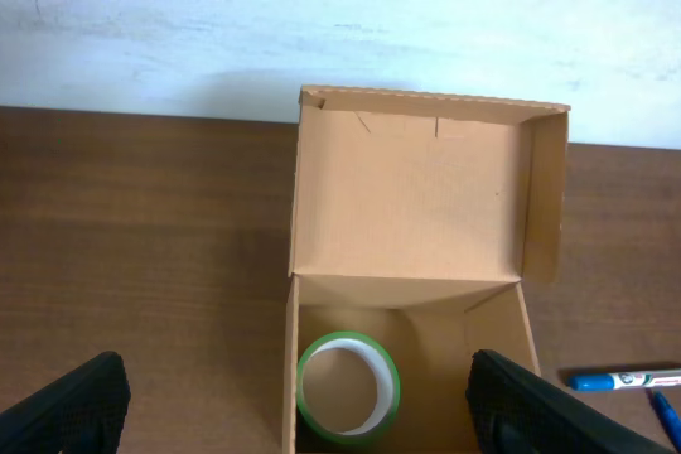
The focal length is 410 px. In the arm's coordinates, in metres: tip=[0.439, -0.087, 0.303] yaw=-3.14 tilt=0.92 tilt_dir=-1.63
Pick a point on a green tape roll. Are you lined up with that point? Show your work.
Green tape roll: at (348, 341)
Spot straight below the gripper: (274, 416)
Offset right in the picture ~ 0.063 m
Offset up in the picture ~ 0.062 m
Picture right, in the arm's axes = (cos(yaw), sin(yaw)) = (cos(-3.14), sin(-3.14)) = (-1.000, -0.002)
Picture up, in the arm's axes = (-sin(yaw), cos(yaw)) = (0.002, -1.000)
Move = offset right * picture right + offset up * picture up = 0.063 * (-1.000, -0.002) + 0.062 * (0.002, -1.000) = (-0.063, -0.062) m
New position = tip + move = (0.439, -0.087) + (-0.063, -0.062) = (0.376, -0.149) m
Length of the move = sqrt((-0.063)**2 + (-0.062)**2) = 0.088 m
Lined up (within 0.02 m)? 0.088 >= 0.02, so no
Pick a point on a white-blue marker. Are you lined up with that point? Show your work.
White-blue marker: at (600, 382)
Spot straight below the gripper: (274, 416)
Offset right in the picture ~ 0.319 m
Offset up in the picture ~ 0.031 m
Picture right, in the arm's axes = (cos(yaw), sin(yaw)) = (cos(-3.14), sin(-3.14)) = (-1.000, -0.002)
Picture up, in the arm's axes = (-sin(yaw), cos(yaw)) = (0.002, -1.000)
Move = offset right * picture right + offset up * picture up = 0.319 * (-1.000, -0.002) + 0.031 * (0.002, -1.000) = (-0.319, -0.032) m
New position = tip + move = (0.439, -0.087) + (-0.319, -0.032) = (0.120, -0.119) m
Length of the move = sqrt((-0.319)**2 + (-0.032)**2) = 0.321 m
Lined up (within 0.02 m)? 0.321 >= 0.02, so no
